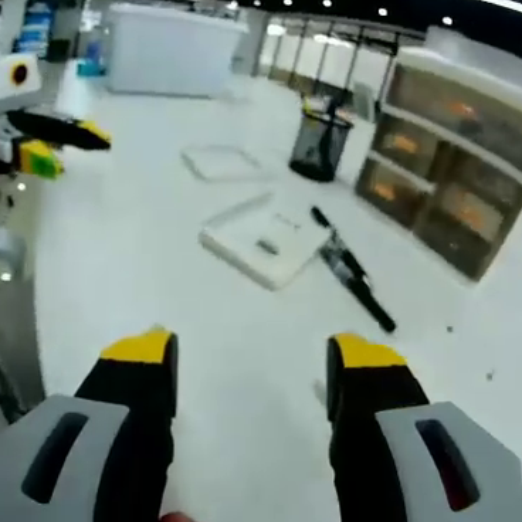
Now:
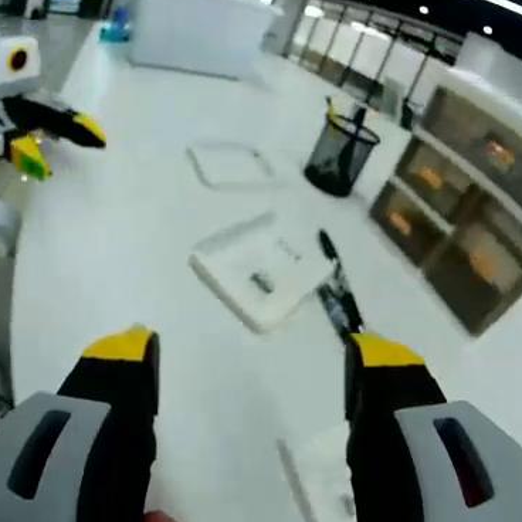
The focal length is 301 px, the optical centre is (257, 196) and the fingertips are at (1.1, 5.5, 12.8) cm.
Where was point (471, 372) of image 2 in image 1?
[476, 315]
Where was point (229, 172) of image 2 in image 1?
[221, 166]
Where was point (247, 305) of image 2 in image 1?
[257, 265]
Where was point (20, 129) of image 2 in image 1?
[27, 135]
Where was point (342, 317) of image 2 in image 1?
[346, 271]
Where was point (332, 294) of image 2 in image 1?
[333, 252]
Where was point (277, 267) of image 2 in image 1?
[279, 234]
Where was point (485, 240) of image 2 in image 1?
[466, 199]
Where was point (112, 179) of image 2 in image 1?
[114, 187]
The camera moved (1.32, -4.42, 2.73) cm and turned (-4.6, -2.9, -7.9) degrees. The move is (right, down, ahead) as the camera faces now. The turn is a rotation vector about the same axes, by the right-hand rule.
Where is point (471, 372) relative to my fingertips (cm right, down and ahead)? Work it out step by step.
Same point in image 1: (476, 315)
Lens distortion: too large to triangulate
Estimated depth: about 21.5 cm
Right of the camera: about 22.5 cm
Down from the camera: about 18.5 cm
Offset = (right, down, depth) - fingertips = (22.5, 18.5, 21.5) - (1.1, 5.5, 12.8) = (21.4, 13.0, 8.7) cm
Would closing now pinch that exact spot? no
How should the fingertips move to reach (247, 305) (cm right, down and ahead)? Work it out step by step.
Same point in image 1: (257, 265)
Lens distortion: small
Corrected for the turn = (257, 265) rotated by (4.6, 2.9, 7.9) degrees = (264, 240)
Disparity in y = 240 - 305 = -65 px
Pixels from centre = 240 - 196 = 44 px
Depth = (focal length * move down - pixels from centre * move ahead) / disparity = (301 * (-4.42) - 44 * 2.73) / (-65) = (-1330.42 - 120.12) / (-65) = -1450.54 / (-65) = 22.3 cm
Right of the camera: about -0.8 cm
Down from the camera: about 8.5 cm
Offset = (right, down, depth) - fingertips = (-0.8, 8.5, 22.3) - (1.1, 5.5, 12.8) = (-1.9, 3.0, 9.5) cm
Would closing now pinch that exact spot? no
